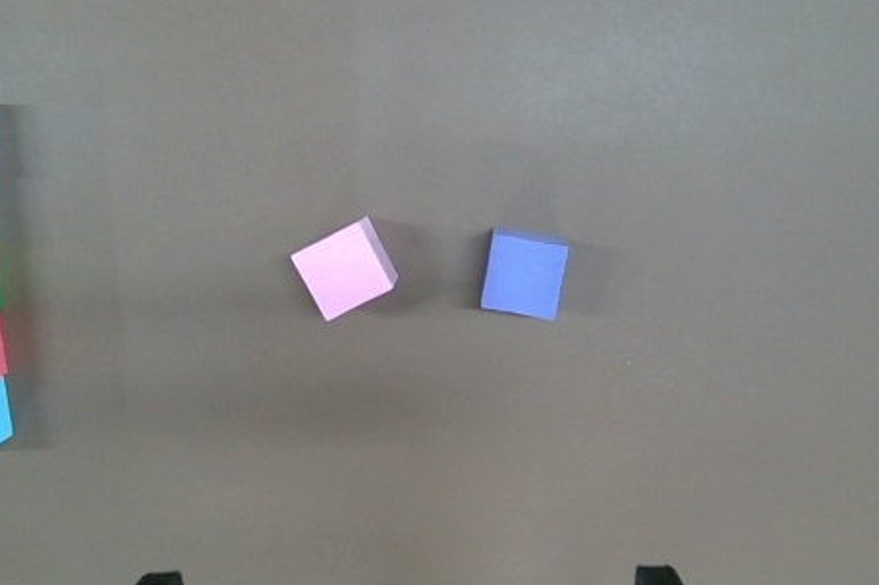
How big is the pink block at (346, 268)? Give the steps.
True size ~ 6.7 cm
Opposite edges: (308, 288), (384, 250)
Size in the image = sqrt((384 - 308)**2 + (288 - 250)**2) = 85 px
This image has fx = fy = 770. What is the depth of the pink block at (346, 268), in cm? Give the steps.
Distance from the camera = focal length * true size / size in the image = 770 * 6.7 / 85 = 60.7 cm
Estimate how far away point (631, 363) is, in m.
0.674
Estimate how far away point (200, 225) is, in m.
0.660
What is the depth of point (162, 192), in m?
0.655
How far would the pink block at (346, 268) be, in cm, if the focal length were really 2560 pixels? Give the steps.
Distance from the camera = focal length * true size / size in the image = 2560 * 6.7 / 85 = 201.8 cm
